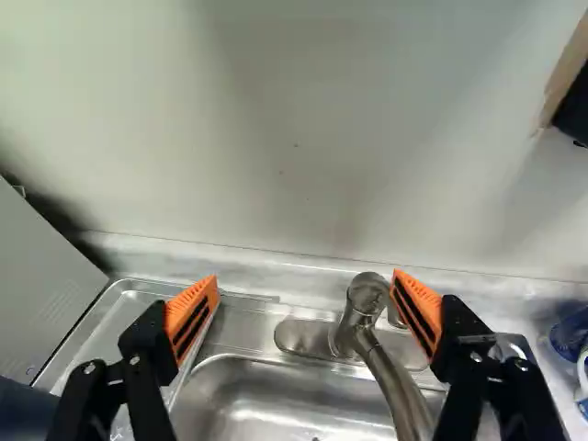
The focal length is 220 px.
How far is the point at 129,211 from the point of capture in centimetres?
38.6

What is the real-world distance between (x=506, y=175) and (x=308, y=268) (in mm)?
295

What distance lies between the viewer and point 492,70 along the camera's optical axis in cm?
18.3

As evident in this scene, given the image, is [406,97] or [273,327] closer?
[406,97]

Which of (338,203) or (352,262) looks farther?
(352,262)

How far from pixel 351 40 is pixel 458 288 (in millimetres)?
382

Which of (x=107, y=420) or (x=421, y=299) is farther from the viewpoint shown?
(x=421, y=299)

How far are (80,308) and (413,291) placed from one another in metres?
0.536

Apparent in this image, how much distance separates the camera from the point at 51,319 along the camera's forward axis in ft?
1.115

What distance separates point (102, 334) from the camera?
1.298 ft

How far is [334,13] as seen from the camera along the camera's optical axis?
0.173 meters

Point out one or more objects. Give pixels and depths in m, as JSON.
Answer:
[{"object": "faucet", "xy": [394, 387], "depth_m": 0.184}]

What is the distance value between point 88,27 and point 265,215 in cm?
26.9

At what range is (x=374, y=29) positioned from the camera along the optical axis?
177 millimetres

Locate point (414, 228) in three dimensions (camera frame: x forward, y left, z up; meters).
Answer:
(0.321, -0.164, 0.001)

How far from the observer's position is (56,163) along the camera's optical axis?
33.0cm

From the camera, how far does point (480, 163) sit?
24.1 cm

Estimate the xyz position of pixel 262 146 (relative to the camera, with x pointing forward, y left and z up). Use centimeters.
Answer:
(26.3, 4.8, 9.9)
